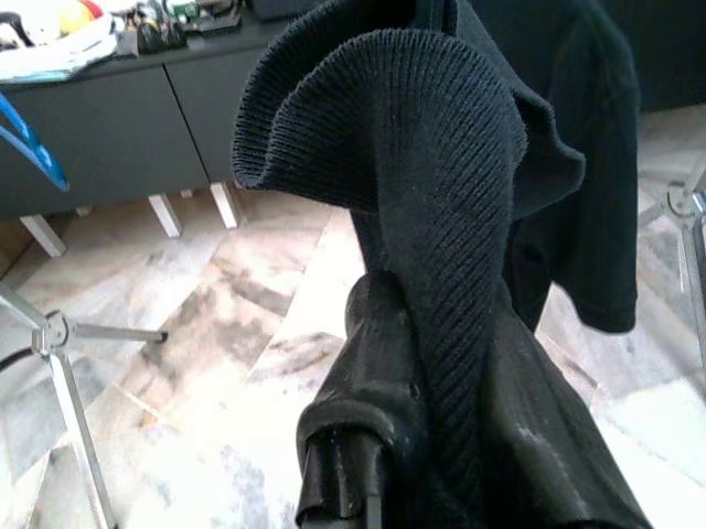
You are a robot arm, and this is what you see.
Depth to the spot at <686, 215>, please.
75.8 cm
Depth to the spot at <235, 395>, please.
96.4 cm
Depth to the spot at <381, 180>, please.
7.3 cm
Depth to the spot at <332, 61>, please.
7.1 cm
Depth to the spot at <102, 78>, please.
101.1 cm
Depth to the spot at <618, 103>, please.
36.4 cm
